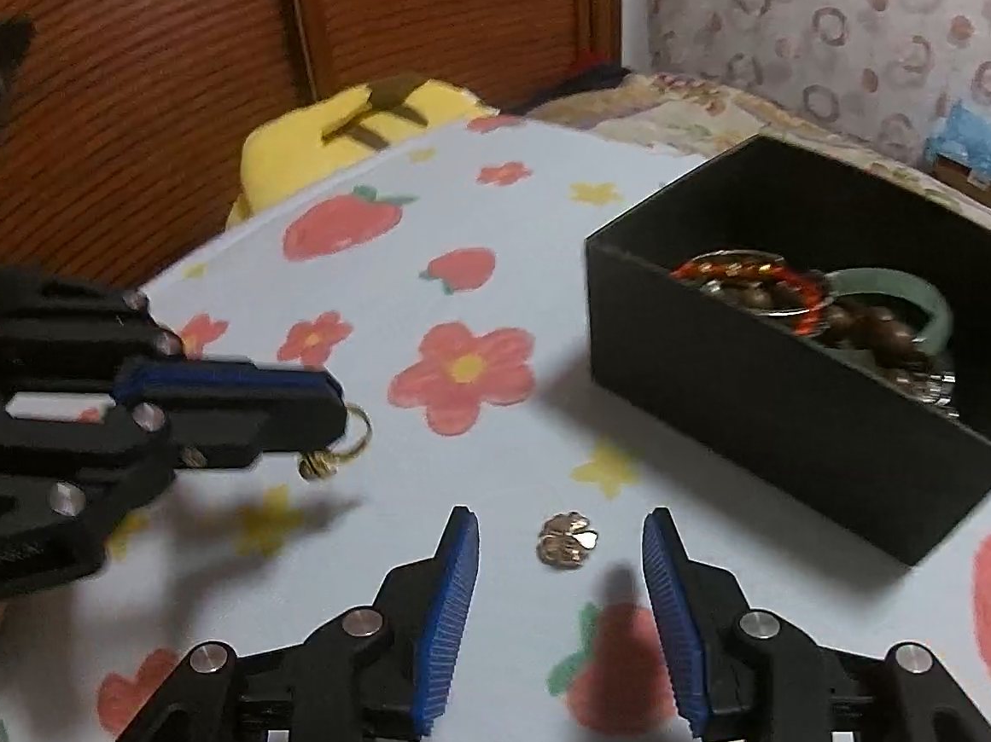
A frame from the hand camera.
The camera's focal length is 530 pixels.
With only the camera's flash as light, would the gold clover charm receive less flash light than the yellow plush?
no
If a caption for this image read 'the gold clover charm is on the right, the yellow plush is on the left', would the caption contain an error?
no
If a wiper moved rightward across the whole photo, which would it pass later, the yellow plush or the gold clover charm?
the gold clover charm
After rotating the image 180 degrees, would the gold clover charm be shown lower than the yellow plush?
no
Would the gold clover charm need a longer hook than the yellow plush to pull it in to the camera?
no
